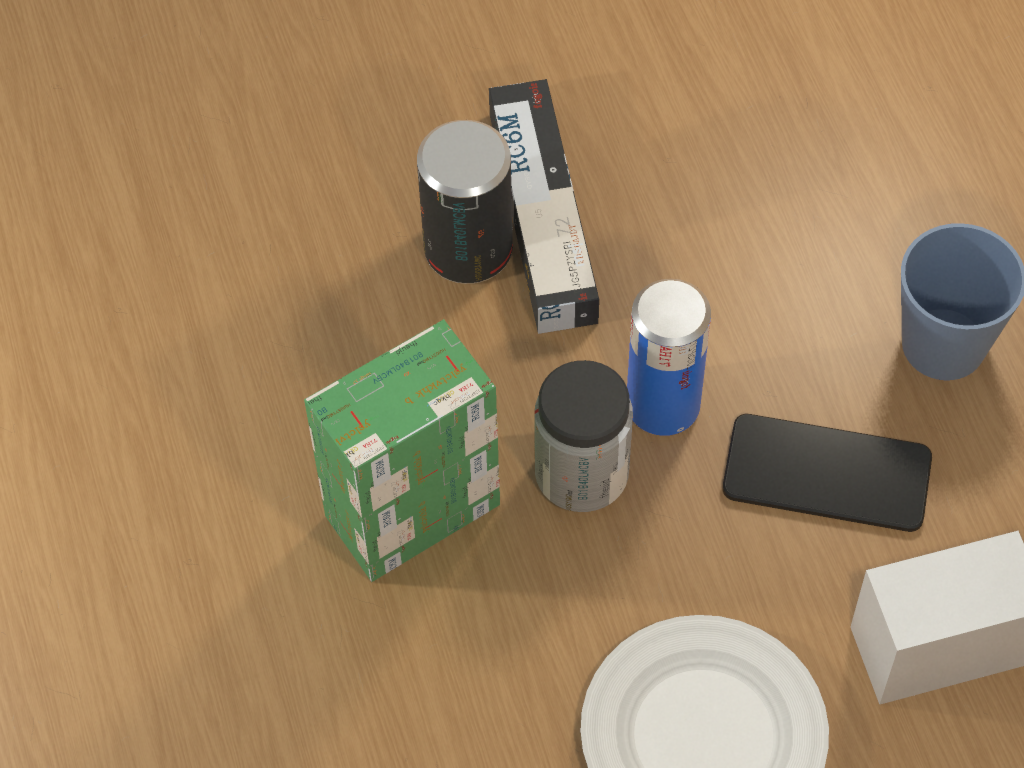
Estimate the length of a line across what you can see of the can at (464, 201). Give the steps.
True size ≈ 6.4 cm
Edges: (420, 203), (511, 200)
Apparent size = √((511 - 420)² + (203 - 200)²) = 91 px
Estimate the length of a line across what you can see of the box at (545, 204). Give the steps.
True size ≈ 4.7 cm
Edges: (512, 212), (574, 199)
Apparent size = √((574 - 512)² + (212 - 199)²) = 63 px
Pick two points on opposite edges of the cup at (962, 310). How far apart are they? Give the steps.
True size ≈ 11.2 cm
Edges: (962, 224), (962, 377)
Apparent size = 377 - 224 = 153 px
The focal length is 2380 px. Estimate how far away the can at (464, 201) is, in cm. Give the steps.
Depth = focal length × true size / apparent size = 2380 × 6.4 / 91 = 167.4 cm
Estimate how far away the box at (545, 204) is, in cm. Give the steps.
Depth = focal length × true size / apparent size = 2380 × 4.7 / 63 = 177.6 cm
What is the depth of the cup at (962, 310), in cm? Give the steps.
Depth = focal length × true size / apparent size = 2380 × 11.2 / 153 = 174.2 cm
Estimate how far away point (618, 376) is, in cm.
159.1
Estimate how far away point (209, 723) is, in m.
1.589
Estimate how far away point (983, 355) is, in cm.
168.8
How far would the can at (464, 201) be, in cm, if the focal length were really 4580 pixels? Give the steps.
Depth = focal length × true size / apparent size = 4580 × 6.4 / 91 = 322.1 cm
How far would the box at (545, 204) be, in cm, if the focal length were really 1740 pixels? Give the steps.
Depth = focal length × true size / apparent size = 1740 × 4.7 / 63 = 129.8 cm
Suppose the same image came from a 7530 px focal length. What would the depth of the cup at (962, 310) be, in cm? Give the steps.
Depth = focal length × true size / apparent size = 7530 × 11.2 / 153 = 551.2 cm
